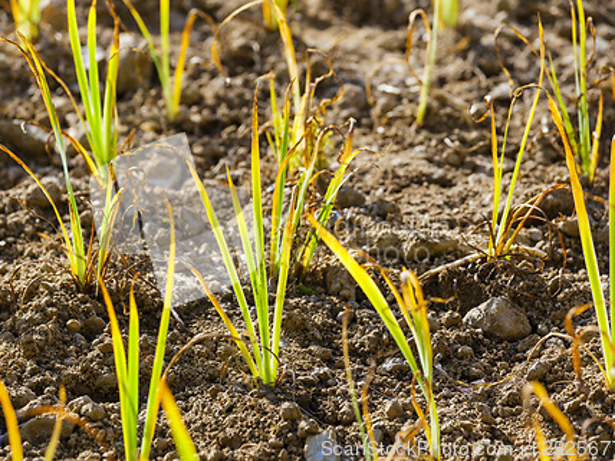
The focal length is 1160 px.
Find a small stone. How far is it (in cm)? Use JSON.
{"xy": [499, 319], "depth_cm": 80.0}
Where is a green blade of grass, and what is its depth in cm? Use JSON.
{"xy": [586, 243], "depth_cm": 71.0}
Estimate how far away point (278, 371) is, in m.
0.763
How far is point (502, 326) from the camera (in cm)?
79.8
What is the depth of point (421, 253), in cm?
86.0
